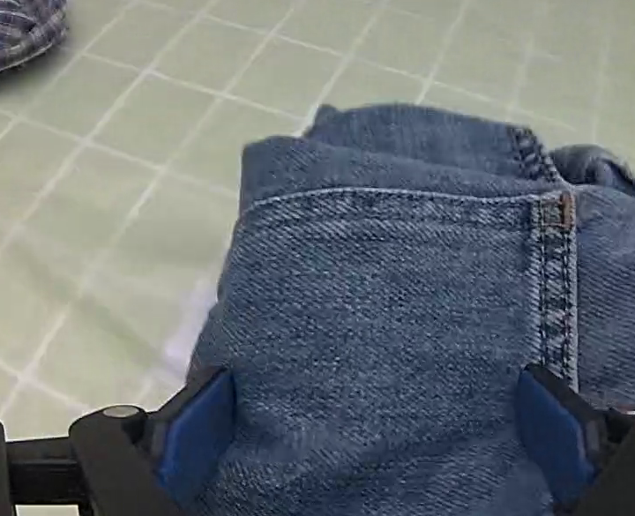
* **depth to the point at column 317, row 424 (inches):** 5
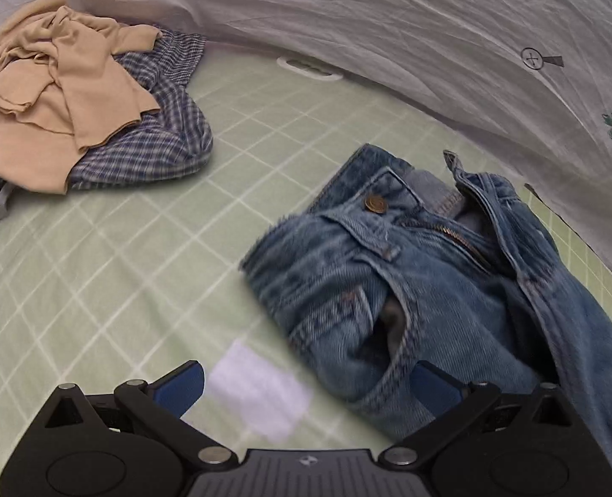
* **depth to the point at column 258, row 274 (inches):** 7
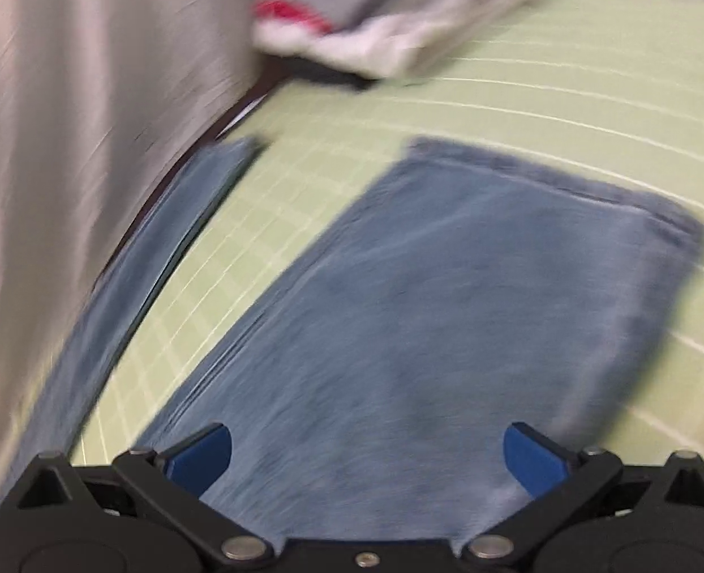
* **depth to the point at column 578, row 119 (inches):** 9
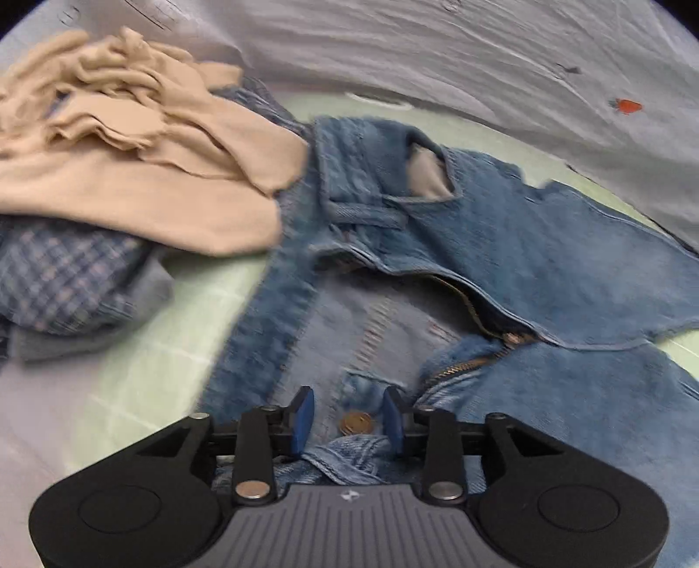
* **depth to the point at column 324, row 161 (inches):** 8
